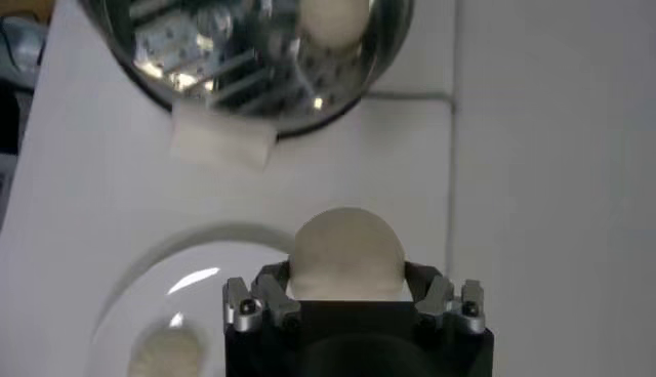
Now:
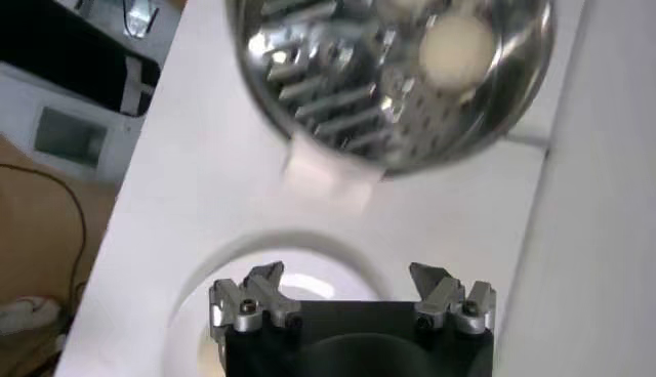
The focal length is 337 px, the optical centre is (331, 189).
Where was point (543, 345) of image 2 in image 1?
hidden
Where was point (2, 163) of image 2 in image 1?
out of view
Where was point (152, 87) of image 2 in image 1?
hidden
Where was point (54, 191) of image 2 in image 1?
out of view
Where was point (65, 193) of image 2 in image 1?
out of view
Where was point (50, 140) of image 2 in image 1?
out of view
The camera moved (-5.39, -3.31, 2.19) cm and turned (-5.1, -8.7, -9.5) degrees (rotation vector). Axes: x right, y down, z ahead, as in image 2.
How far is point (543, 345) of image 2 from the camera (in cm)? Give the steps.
Match in image 1: hidden, so can't triangulate
Depth ≈ 52.2 cm
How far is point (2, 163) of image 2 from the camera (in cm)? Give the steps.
Match in image 1: out of view, so can't triangulate
Depth ≈ 100.7 cm
